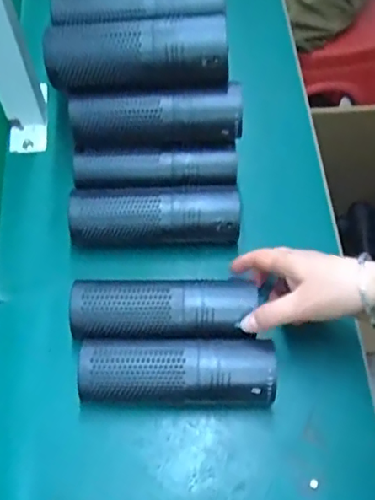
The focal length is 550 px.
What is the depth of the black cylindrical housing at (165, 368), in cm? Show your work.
Edge pixels: (77, 372), (277, 372)
True size ≈ 17.2 cm
Apparent size = 277 - 77 = 200 px
Depth = focal length · true size / apparent size = 550 · 17.2 / 200 = 47.3 cm
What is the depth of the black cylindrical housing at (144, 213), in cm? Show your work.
Edge pixels: (68, 218), (240, 215)
True size ≈ 17.5 cm
Apparent size = √((240 - 68)² + (218 - 215)²) = 172 px
Depth = focal length · true size / apparent size = 550 · 17.5 / 172 = 56.0 cm
